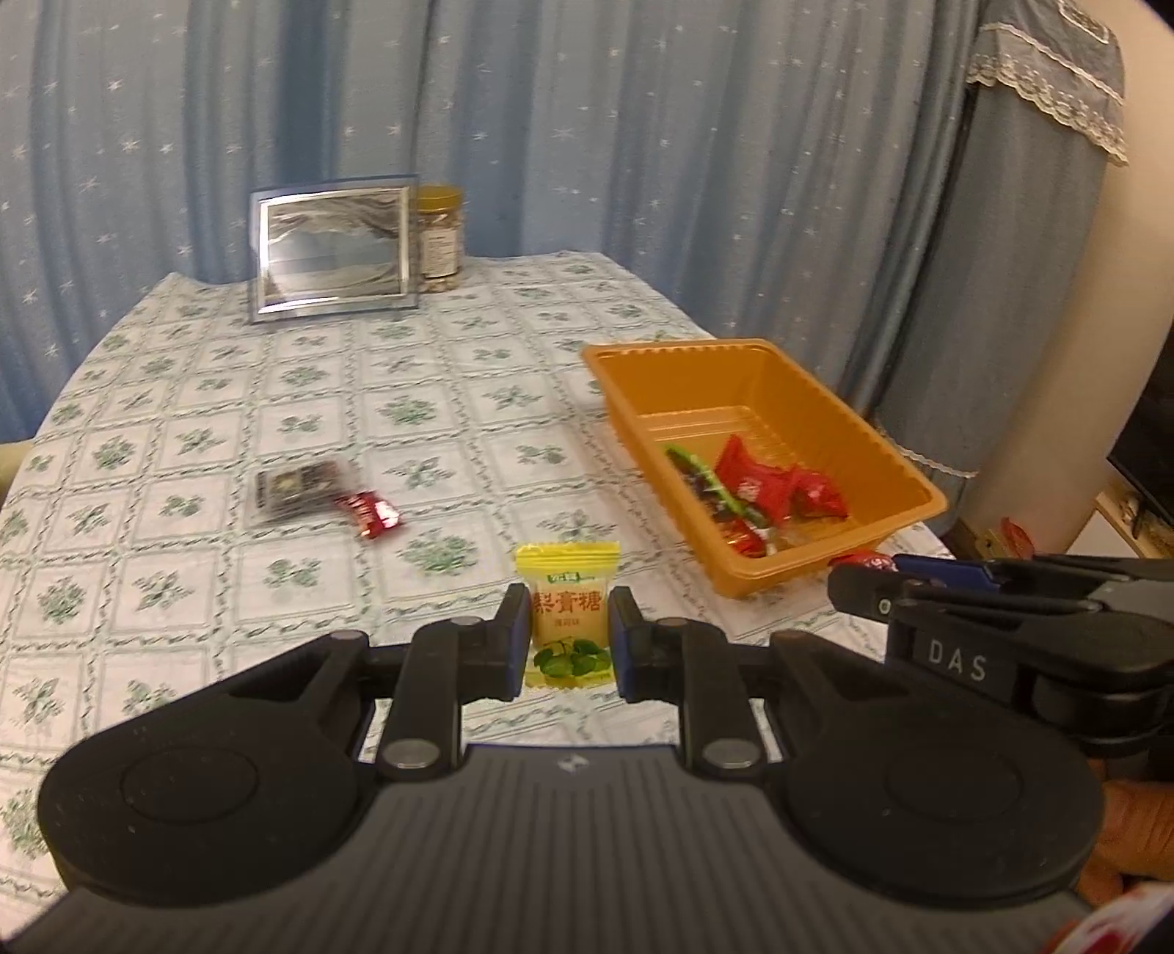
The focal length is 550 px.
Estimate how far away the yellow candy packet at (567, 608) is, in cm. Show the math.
Physical span ≈ 4.0 cm
Endpoints: (567, 543), (567, 687)
Span in the image = 687 - 543 = 144 px
Depth = focal length · physical span / span in the image = 550 · 4.0 / 144 = 15.3 cm
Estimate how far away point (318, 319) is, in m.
0.614
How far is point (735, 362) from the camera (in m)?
0.524
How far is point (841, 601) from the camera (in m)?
0.187
